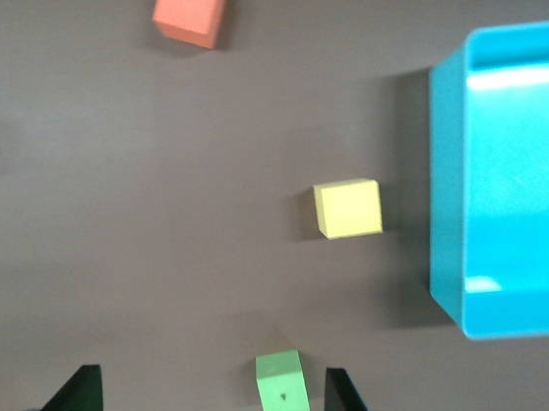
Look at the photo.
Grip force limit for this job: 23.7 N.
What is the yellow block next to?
The yellow block is next to the blue bin, on its left.
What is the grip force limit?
23.7 N
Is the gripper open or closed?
It is open.
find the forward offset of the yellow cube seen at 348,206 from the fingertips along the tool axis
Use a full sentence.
The gripper's remaining advance to be level with the yellow cube seen at 348,206 is 281 millimetres.
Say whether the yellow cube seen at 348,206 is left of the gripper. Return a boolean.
False
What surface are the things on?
They are on a plain, smooth grey surface.
